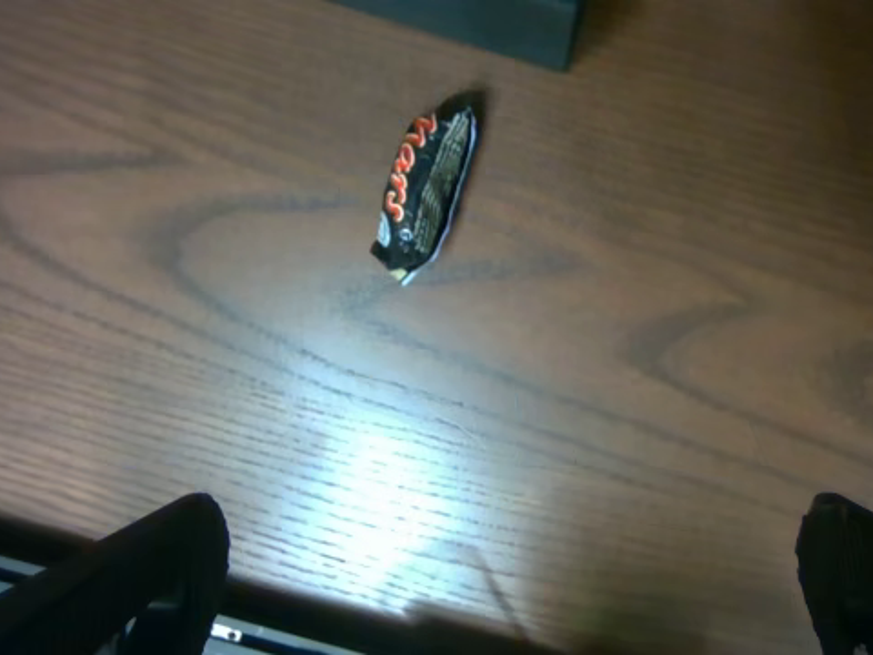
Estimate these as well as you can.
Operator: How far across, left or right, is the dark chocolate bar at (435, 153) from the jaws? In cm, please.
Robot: 3.2 cm to the left
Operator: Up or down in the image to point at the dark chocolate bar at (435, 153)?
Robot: Up
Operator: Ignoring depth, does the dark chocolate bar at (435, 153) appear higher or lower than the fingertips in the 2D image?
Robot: Higher
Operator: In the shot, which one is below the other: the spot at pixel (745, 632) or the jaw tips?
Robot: The spot at pixel (745, 632)
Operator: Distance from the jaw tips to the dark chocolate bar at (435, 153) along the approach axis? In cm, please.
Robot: 18.2 cm
